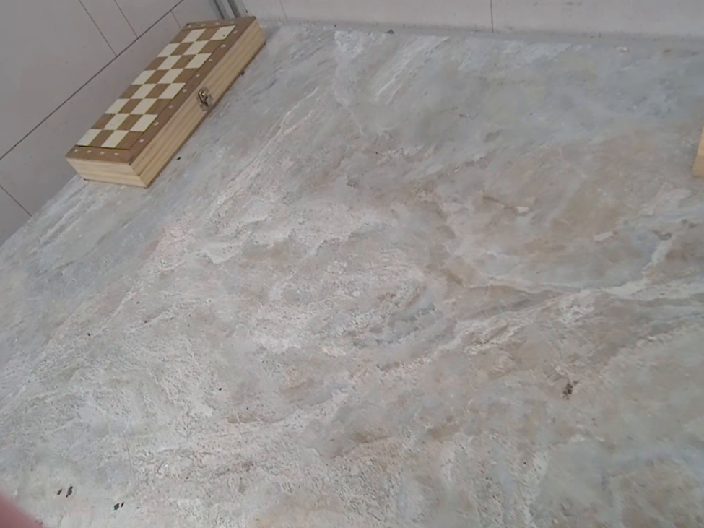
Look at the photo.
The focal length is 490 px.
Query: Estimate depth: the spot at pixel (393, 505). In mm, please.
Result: 238
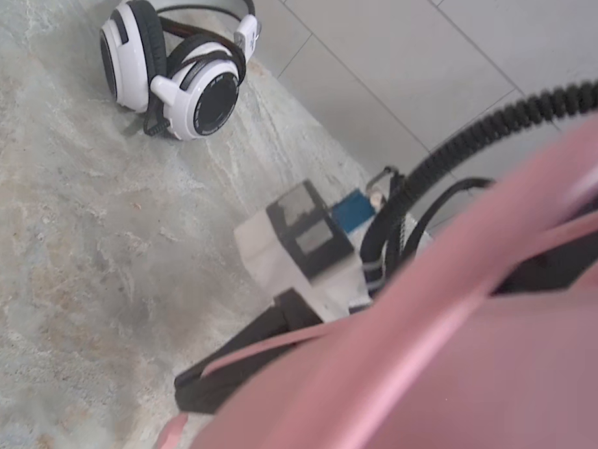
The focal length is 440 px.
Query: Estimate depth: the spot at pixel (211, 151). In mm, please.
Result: 515
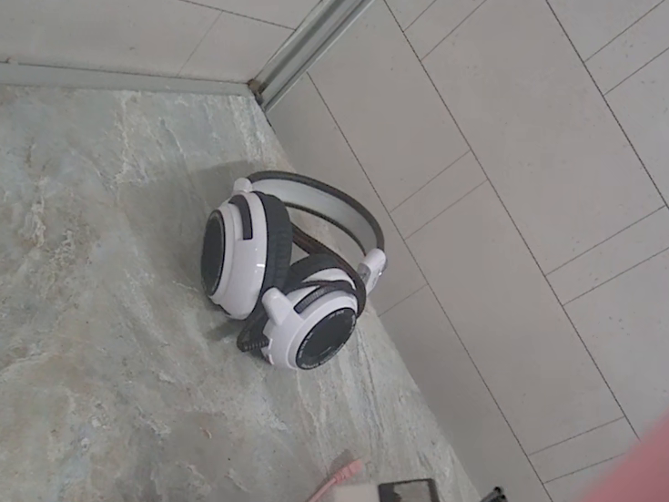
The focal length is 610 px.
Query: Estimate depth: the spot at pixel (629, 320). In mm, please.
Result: 698
